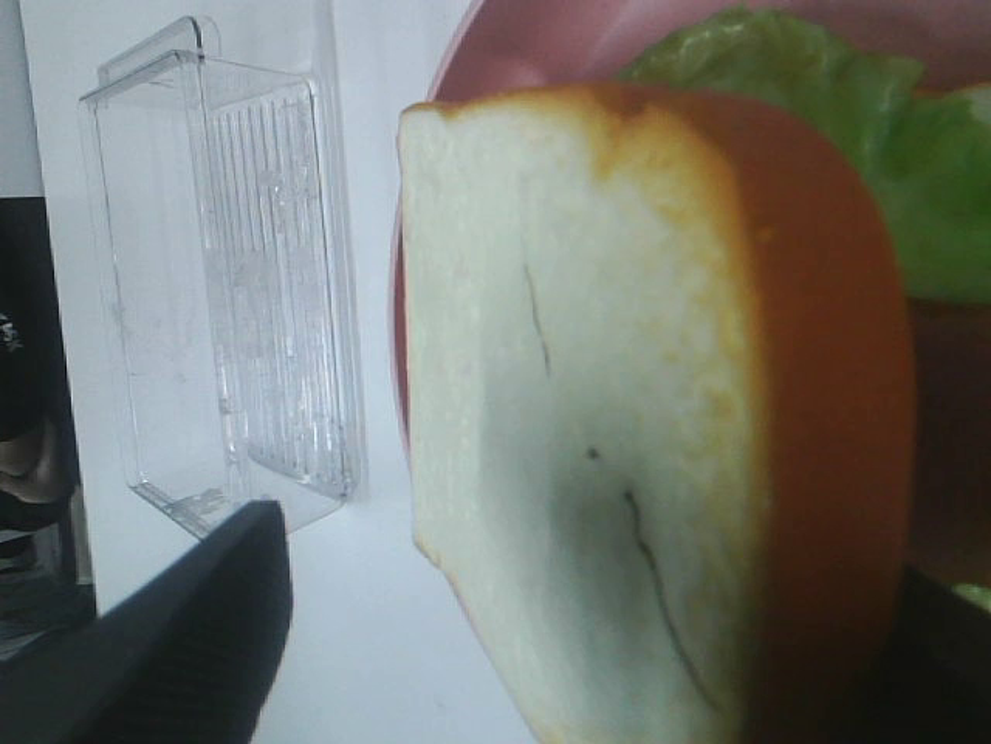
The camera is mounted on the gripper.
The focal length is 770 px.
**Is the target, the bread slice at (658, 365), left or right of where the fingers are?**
Right.

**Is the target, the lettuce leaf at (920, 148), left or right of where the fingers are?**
Right.

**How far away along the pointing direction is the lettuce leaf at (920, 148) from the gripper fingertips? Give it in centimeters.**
2 centimeters.

